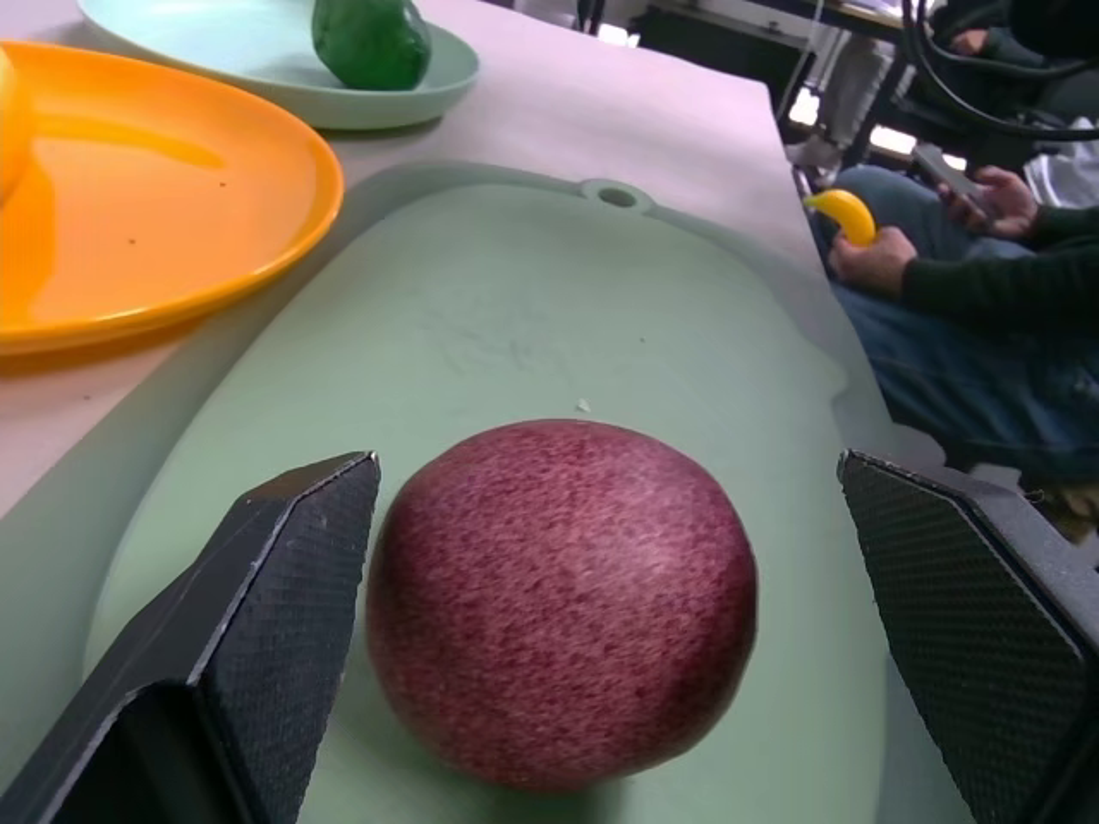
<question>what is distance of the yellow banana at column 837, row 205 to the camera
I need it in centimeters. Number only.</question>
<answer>87.5</answer>
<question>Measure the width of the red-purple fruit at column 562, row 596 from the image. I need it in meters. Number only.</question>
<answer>0.055</answer>
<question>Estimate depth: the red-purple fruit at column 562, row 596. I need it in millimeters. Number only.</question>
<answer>86</answer>
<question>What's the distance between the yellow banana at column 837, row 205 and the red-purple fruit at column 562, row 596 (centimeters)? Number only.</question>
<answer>92.1</answer>
